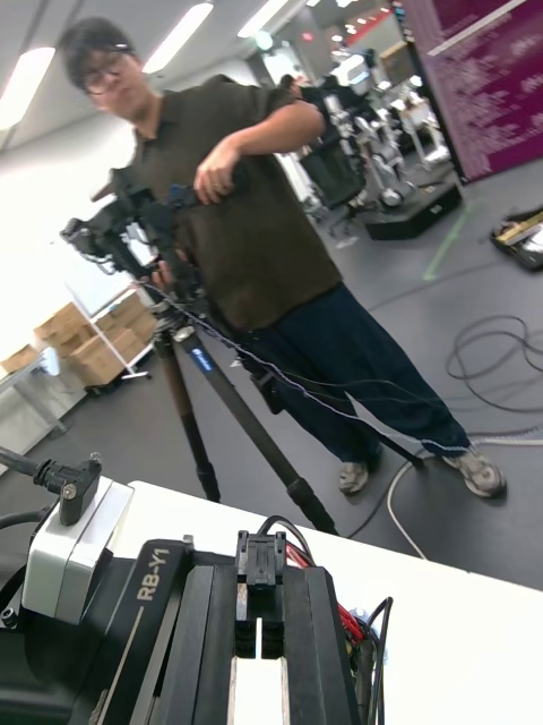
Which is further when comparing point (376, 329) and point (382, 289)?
point (382, 289)

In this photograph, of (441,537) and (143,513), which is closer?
(143,513)

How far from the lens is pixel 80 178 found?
561.7 cm

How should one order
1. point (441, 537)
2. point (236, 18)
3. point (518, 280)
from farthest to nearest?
point (236, 18), point (518, 280), point (441, 537)

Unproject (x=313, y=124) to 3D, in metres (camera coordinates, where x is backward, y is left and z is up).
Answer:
(-1.061, -0.117, 0.575)

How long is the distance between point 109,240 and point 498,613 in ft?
2.98

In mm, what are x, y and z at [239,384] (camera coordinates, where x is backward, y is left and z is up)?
(-3354, 195, -157)

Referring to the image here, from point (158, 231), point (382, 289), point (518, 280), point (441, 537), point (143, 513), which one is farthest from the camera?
point (382, 289)

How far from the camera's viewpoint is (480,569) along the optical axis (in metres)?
1.25

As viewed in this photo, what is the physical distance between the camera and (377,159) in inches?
156.60

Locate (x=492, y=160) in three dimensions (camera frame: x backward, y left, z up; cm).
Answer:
(-151.5, -78.3, 70.0)

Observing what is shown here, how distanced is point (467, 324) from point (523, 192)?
5.470 ft

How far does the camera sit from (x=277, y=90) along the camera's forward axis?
43.32 inches

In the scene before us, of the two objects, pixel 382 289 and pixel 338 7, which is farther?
pixel 338 7

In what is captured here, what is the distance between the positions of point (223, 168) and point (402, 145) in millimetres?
4041

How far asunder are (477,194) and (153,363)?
3.72 m

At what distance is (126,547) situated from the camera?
36.34 inches

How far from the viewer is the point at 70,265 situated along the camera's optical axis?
445.1cm

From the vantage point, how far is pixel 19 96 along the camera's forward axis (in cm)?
420.5

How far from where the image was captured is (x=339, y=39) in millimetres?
4942

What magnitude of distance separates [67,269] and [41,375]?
1341 mm

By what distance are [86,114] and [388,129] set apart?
3965mm

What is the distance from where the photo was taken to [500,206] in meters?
3.22
